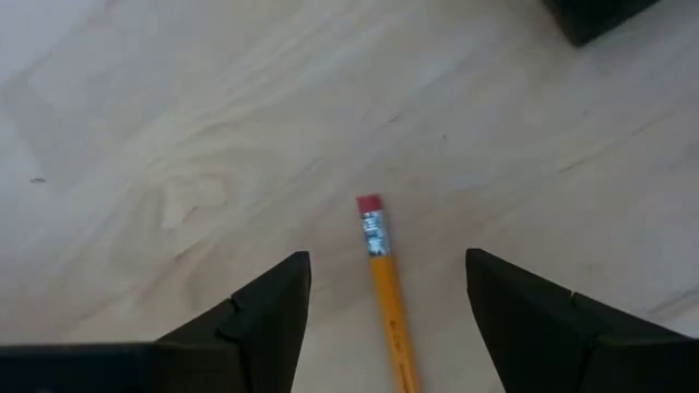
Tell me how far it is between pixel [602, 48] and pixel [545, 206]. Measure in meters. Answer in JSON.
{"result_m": 0.050}

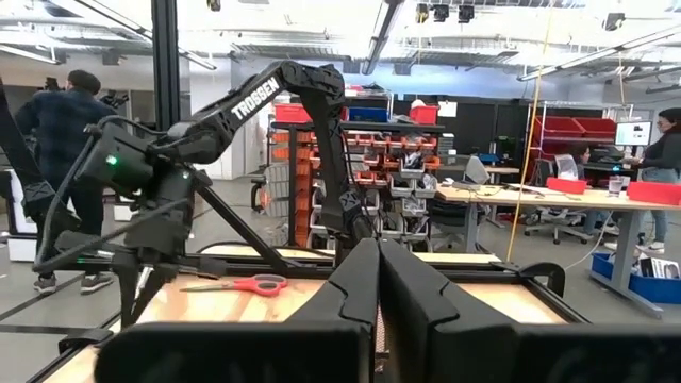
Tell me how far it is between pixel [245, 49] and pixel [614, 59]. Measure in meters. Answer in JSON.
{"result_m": 5.087}

